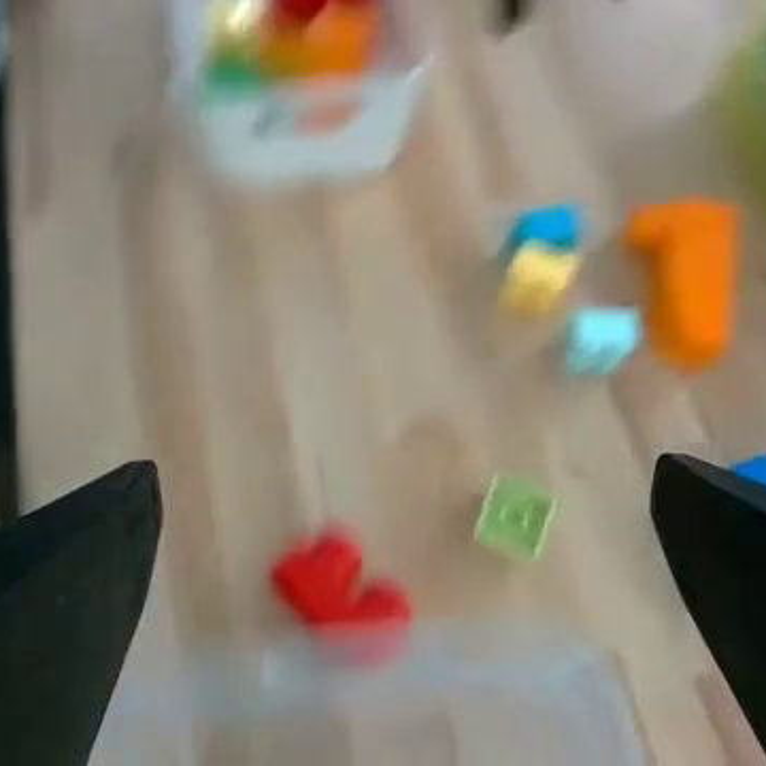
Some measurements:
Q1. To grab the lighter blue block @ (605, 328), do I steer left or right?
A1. right

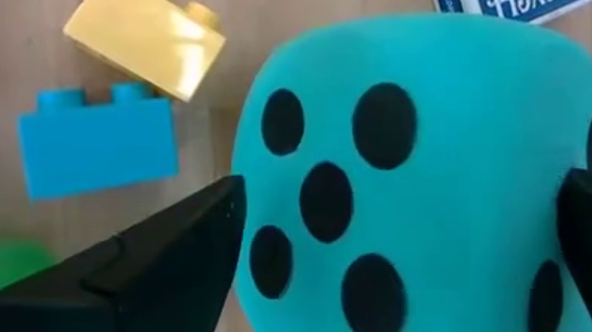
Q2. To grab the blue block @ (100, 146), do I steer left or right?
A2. left

